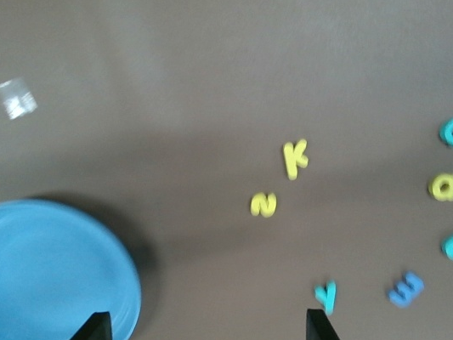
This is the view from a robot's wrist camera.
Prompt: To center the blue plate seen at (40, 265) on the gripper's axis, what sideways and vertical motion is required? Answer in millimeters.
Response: The gripper should go 191 mm left and 30 mm down.

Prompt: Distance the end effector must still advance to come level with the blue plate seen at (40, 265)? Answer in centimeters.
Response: About 17.7 cm.

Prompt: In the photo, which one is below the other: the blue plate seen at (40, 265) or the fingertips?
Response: In the photo, the fingertips are below the blue plate seen at (40, 265).

